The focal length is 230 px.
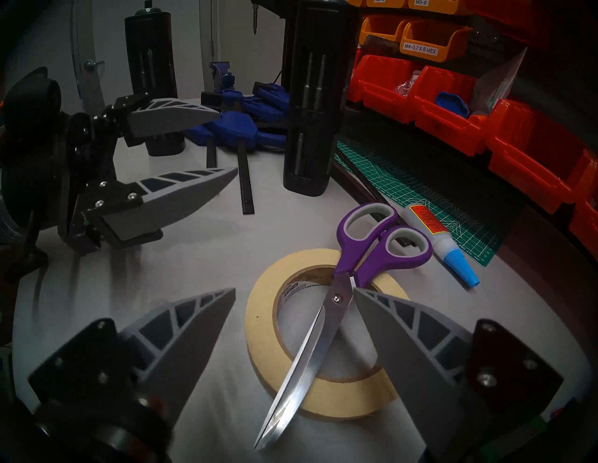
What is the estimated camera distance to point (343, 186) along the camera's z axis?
30.6cm

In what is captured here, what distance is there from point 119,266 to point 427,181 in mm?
414

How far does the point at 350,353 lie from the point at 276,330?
0.183 feet

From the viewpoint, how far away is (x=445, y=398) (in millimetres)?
54

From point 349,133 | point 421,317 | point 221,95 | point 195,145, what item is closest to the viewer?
point 421,317

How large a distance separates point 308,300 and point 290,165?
16.1 cm

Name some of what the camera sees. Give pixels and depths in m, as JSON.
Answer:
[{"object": "glue bottle", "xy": [436, 236], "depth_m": 0.218}, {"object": "green cutting mat", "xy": [420, 194], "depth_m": 0.315}, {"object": "purple-handled scissors", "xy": [356, 255], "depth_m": 0.167}, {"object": "beige masking tape roll", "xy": [262, 310], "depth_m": 0.141}]

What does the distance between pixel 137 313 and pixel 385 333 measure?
6.57 inches

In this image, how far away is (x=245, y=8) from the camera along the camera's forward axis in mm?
1214

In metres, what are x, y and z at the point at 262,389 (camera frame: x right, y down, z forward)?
(-0.019, 0.097, 0.128)

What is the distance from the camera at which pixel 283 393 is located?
106 millimetres

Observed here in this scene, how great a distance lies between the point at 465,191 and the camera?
0.339 metres

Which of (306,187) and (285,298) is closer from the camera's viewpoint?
(285,298)

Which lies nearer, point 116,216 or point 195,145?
point 116,216

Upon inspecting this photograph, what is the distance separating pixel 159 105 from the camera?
0.597 feet

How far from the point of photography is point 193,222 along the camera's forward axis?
0.753 ft

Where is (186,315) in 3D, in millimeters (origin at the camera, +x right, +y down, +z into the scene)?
(-43, 34, 86)

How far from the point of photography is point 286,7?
40.0 centimetres
